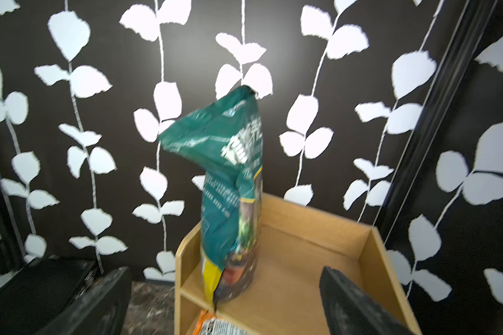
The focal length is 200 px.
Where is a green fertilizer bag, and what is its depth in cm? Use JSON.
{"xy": [216, 136], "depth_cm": 22.7}
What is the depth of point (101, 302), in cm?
7.4
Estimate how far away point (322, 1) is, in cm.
43.0
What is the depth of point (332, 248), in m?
0.45
